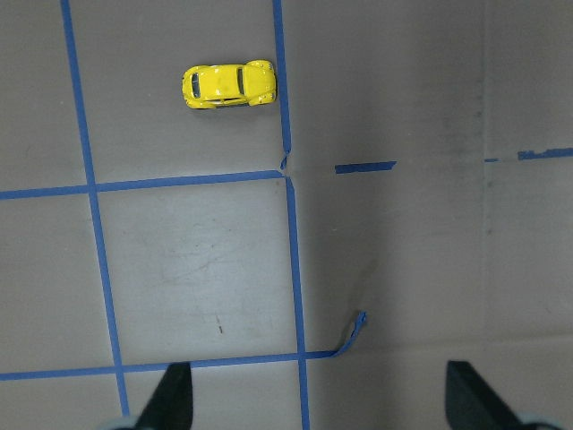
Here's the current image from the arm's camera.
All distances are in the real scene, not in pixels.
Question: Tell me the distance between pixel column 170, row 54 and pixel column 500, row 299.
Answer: 20.2 in.

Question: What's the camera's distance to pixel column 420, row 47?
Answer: 19.1 in.

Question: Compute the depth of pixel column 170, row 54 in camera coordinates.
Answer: 19.1 in.

